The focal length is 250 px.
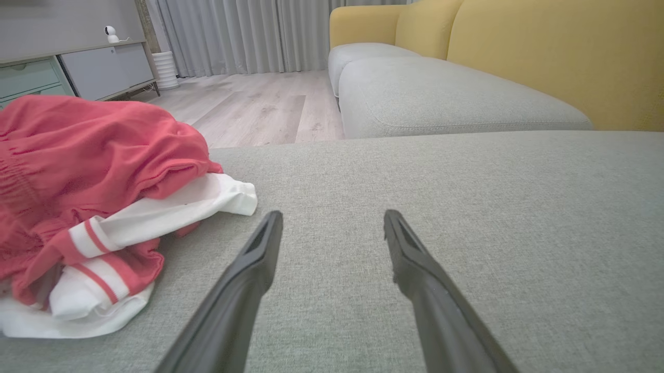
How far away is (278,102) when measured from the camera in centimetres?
203.8

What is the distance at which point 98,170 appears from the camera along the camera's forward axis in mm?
166

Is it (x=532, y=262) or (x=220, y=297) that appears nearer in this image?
(x=220, y=297)

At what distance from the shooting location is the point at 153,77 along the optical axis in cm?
234.8

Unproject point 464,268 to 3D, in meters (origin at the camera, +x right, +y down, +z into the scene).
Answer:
(0.093, 0.049, 0.178)

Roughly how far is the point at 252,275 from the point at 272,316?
0.100 meters

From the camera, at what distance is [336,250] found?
7.71 inches

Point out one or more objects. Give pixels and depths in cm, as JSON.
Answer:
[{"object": "garment", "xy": [88, 175], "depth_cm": 16.3}]

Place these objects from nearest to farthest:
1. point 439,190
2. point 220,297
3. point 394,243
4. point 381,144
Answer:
point 220,297, point 394,243, point 439,190, point 381,144

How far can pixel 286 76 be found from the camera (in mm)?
3064

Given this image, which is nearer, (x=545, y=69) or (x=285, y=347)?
(x=285, y=347)

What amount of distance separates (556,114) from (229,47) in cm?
364.9

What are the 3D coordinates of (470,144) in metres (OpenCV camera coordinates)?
(0.191, -0.075, 0.349)

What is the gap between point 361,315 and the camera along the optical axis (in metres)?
0.156

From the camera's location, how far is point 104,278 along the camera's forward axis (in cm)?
15.3

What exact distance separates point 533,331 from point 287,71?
147.32 inches

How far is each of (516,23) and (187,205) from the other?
120.5 centimetres

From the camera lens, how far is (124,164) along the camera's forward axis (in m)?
0.168
